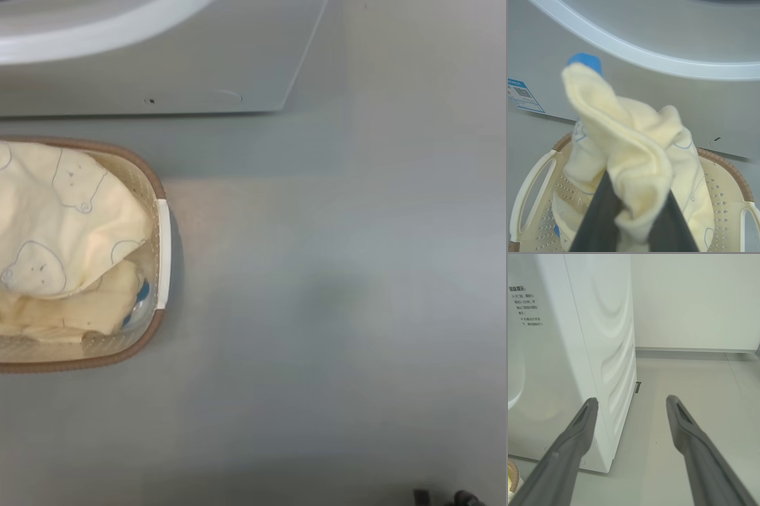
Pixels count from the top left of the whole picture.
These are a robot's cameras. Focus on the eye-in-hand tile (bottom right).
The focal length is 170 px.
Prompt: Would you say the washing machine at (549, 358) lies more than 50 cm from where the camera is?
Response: No

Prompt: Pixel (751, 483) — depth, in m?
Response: Close to 0.444 m.

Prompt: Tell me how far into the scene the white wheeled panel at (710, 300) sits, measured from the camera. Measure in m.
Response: That's 0.739 m.

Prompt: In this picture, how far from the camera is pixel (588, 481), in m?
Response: About 0.476 m from the camera.

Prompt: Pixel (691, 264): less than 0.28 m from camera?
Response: No

